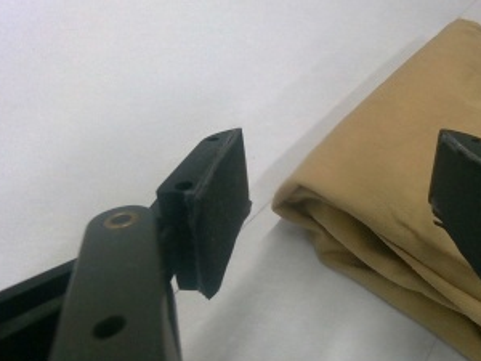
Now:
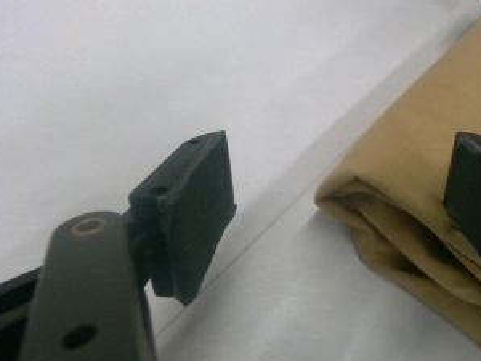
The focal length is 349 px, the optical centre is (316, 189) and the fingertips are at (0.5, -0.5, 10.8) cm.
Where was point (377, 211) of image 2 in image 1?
[324, 215]
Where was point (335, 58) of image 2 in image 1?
[299, 85]
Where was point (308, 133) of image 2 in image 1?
[273, 152]
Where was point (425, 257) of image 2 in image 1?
[371, 251]
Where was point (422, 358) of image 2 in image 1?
[378, 343]
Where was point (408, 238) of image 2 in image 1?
[352, 237]
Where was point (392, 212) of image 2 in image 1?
[335, 215]
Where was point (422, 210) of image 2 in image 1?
[361, 211]
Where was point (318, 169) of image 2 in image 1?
[278, 181]
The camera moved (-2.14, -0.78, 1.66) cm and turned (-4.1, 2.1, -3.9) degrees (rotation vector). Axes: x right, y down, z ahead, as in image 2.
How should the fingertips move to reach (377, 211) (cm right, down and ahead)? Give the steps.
Match in image 1: (324, 215)
Lens distortion: small
Without the rotation = (324, 215) rotated by (4.1, -2.1, 3.9) degrees = (310, 190)
Disparity in x = 310 − 377 = -67 px
Pixels from centre = 310 − 316 = -6 px
Depth = (focal length × move right − pixels from centre × move ahead) / disparity = (349 × (-2.14) − (-6) × 1.66) / (-67) = (-746.86 − (-9.96)) / (-67) = -736.9 / (-67) = 11.0 cm
Right of the camera = (x − centre x) × depth / focal length = (377 − 316) × 11.0 / 349 = 1.9 cm
Down from the camera = (y − centre y) × depth / focal length = (211 − 189) × 11.0 / 349 = 0.7 cm
Offset = (right, down, depth) − fingertips = (1.9, 0.7, 11.0) − (0.5, -0.5, 10.8) = (1.4, 1.2, 0.2) cm
Between the fingers? maybe
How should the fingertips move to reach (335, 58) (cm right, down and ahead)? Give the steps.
Match in image 1: (299, 85)
Lens distortion: small
Without the rotation = (299, 85) rotated by (4.1, -2.1, 3.9) degrees = (294, 56)
Disparity in x = 294 − 335 = -41 px
Pixels from centre = 294 − 316 = -22 px
Depth = (focal length × move right − pixels from centre × move ahead) / disparity = (349 × (-2.14) − (-22) × 1.66) / (-41) = (-746.86 − (-36.52)) / (-41) = -710.34 / (-41) = 17.3 cm
Right of the camera = (x − centre x) × depth / focal length = (335 − 316) × 17.3 / 349 = 0.9 cm
Down from the camera = (y − centre y) × depth / focal length = (58 − 189) × 17.3 / 349 = -6.5 cm
Offset = (right, down, depth) − fingertips = (0.9, -6.5, 17.3) − (0.5, -0.5, 10.8) = (0.4, -6.0, 6.5) cm
Between the fingers? no
